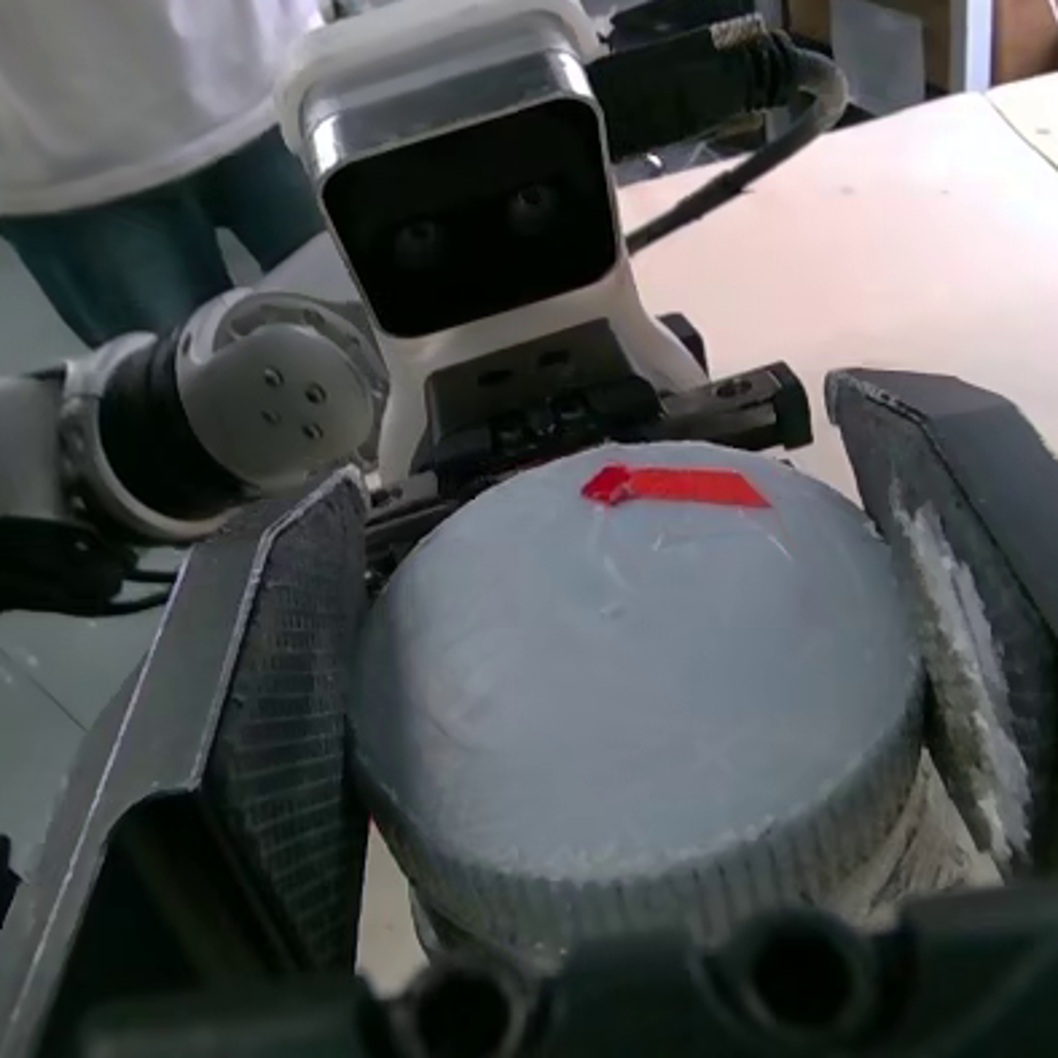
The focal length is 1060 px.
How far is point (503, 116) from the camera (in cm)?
14.4
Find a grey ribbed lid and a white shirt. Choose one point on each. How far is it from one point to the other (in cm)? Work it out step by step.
Grey ribbed lid: pixel (635, 715), depth ≈ 7.9 cm
White shirt: pixel (92, 38), depth ≈ 92.8 cm
Gap across the image ≈ 51.2 cm
Depth gap = 92.8 − 7.9 = 84.9 cm
Total distance = √(gap across the image² + depth gap²) = √(51.2² + 84.9²) = 99.1 cm
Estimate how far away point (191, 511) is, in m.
0.318
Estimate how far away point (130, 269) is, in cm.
99.9
